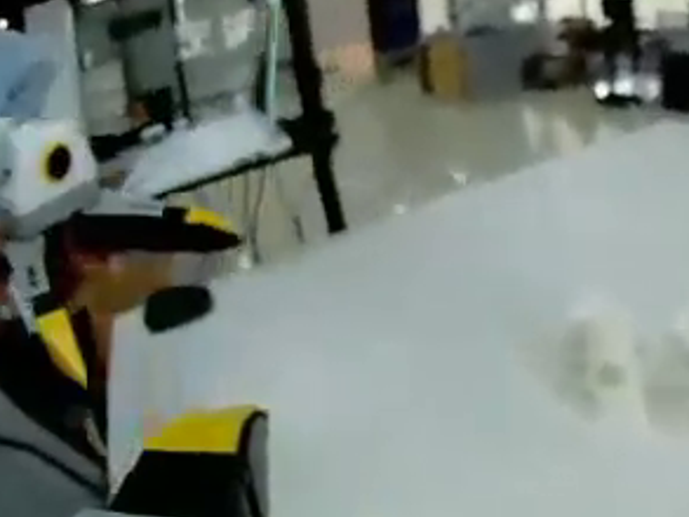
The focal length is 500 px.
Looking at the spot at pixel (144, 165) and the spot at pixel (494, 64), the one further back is the spot at pixel (494, 64).
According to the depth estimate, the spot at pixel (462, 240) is 642 mm from the camera.
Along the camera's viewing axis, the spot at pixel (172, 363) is 537 mm out.
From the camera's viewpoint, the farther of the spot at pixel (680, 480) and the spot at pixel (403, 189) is the spot at pixel (403, 189).
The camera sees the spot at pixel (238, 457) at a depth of 93 mm.
